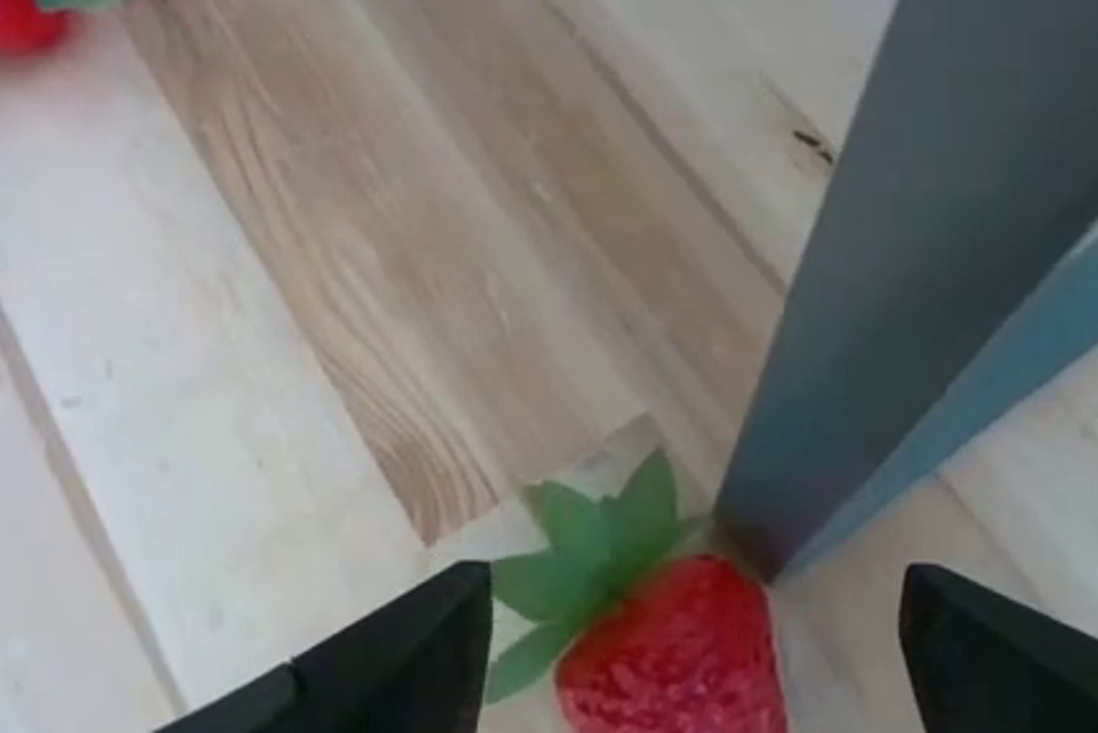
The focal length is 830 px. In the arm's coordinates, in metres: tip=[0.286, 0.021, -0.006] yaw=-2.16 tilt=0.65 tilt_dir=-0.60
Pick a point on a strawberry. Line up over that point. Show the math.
Strawberry: pixel (672, 678)
Spot straight below the gripper: (698, 596)
Gap right in the image ~ -0.004 m
Gap up in the image ~ -0.011 m
Image right, in the arm's axes = (cos(yaw), sin(yaw)) = (cos(-2.16), sin(-2.16)) = (-0.556, -0.831)
Image up, in the arm's axes = (-sin(yaw), cos(yaw)) = (0.831, -0.556)
Move = gap right * image right + gap up * image up = -0.004 * (-0.556, -0.831) + (-0.011) * (0.831, -0.556) = (-0.007, 0.009) m
Target = tip + move = (0.286, 0.021) + (-0.007, 0.009) = (0.279, 0.030) m
Distance to move = sqrt((-0.007)**2 + 0.009**2) = 0.011 m
Lined up to begin with (within 0.02 m)? 0.011 < 0.02, so yes
